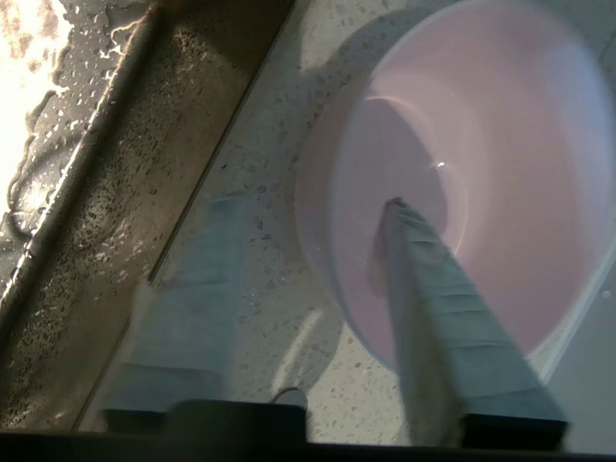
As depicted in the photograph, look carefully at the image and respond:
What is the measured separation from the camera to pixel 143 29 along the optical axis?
300 millimetres

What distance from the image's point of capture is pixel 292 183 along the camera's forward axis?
160mm

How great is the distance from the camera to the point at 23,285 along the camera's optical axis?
0.29 m

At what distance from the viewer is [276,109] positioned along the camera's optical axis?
0.504 ft

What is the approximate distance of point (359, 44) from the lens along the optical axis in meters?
0.16

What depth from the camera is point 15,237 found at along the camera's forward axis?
0.931 ft

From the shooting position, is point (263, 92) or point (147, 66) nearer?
point (263, 92)

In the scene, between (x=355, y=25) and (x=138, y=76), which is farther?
(x=138, y=76)

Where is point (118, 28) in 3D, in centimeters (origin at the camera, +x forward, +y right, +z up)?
(30.5, -14.5, 15.5)

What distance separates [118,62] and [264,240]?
0.24 meters

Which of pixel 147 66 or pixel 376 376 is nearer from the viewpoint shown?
pixel 376 376

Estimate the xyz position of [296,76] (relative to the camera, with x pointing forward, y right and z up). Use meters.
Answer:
(0.154, -0.004, 0.057)

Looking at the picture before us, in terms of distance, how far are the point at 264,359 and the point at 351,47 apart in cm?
12.9

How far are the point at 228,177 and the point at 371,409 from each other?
13.6 cm

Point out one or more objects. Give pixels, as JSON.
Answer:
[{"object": "pale-pink bowl", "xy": [504, 193]}, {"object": "sink", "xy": [118, 212]}]

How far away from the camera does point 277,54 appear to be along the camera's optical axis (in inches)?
5.97

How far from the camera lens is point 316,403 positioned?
0.625 ft

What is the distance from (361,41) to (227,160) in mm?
70
